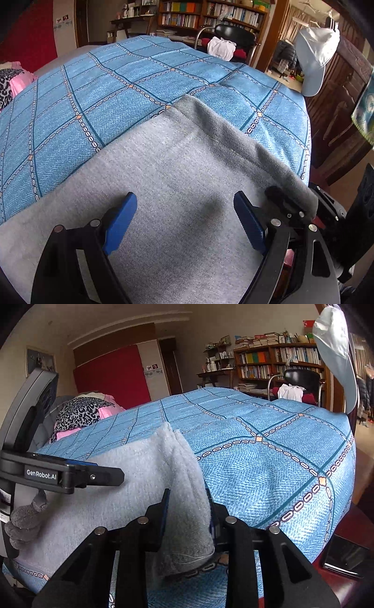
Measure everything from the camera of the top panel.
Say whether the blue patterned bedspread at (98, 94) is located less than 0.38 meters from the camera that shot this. Yes.
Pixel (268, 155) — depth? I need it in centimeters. 14.8 centimeters.
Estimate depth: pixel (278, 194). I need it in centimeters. 12.7 centimeters.
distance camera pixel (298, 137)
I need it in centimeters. 22.5 centimeters.
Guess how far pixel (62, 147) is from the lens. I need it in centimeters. 16.9 centimeters.
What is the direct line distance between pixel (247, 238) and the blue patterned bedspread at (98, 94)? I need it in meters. 0.363 meters.
